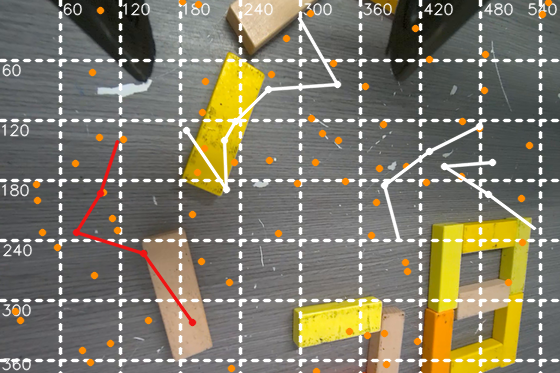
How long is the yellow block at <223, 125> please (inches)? The span of the yellow block at <223, 125> along its longest direction is 3.6 inches.
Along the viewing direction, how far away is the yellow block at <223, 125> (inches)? From where the picture was taken, the yellow block at <223, 125> is about 7.8 inches away.
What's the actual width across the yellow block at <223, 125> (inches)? To grasp the yellow block at <223, 125>, the gripper must open about 1.2 inches.
